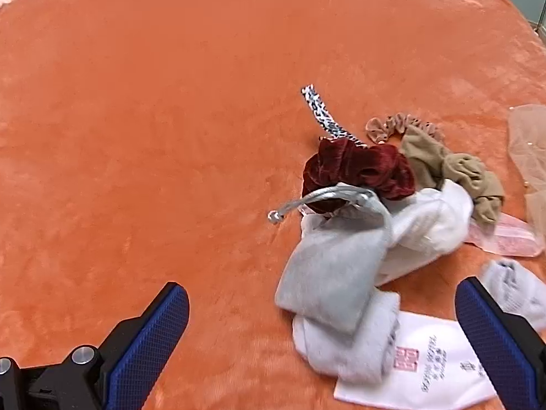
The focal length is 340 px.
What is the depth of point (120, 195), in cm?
26.1
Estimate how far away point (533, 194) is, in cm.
24.7
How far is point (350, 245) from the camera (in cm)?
17.5
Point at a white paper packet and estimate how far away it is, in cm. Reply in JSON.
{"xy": [429, 377], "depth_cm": 18.3}
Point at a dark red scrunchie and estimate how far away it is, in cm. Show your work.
Position in the image: (357, 168)
Endpoints: (305, 165), (412, 172)
Span in the image = sqrt((412 - 305)^2 + (172 - 165)^2) = 107 px
True span: about 6.2 cm
Depth = focal length * true span / span in the image = 340 * 6.2 / 107 = 19.7 cm
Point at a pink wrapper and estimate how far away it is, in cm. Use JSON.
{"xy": [511, 239], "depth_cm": 25.5}
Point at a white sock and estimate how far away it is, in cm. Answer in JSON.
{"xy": [429, 234], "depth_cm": 18.4}
